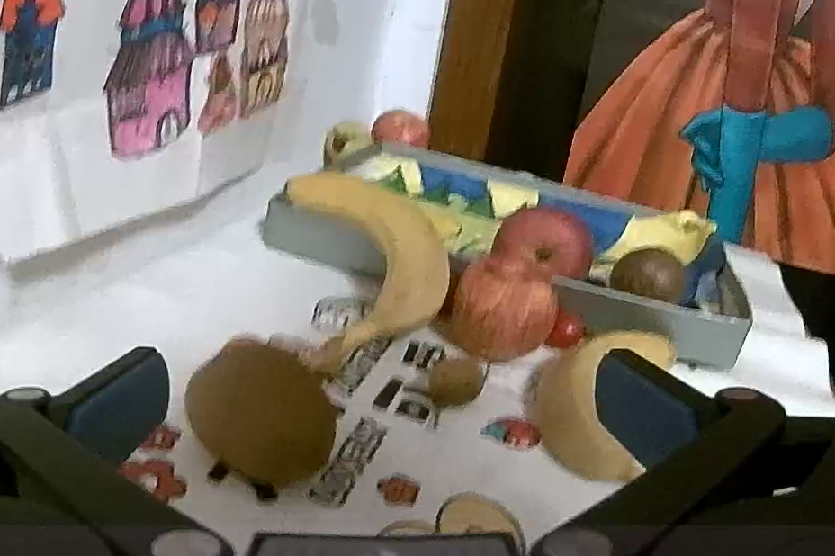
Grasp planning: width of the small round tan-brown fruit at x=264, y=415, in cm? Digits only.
6.2
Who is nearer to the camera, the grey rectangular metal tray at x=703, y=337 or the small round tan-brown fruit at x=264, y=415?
small round tan-brown fruit
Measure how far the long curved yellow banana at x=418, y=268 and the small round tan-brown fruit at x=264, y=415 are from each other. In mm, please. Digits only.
160
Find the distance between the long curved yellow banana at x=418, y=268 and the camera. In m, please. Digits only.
0.386
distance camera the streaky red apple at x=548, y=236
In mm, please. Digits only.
428
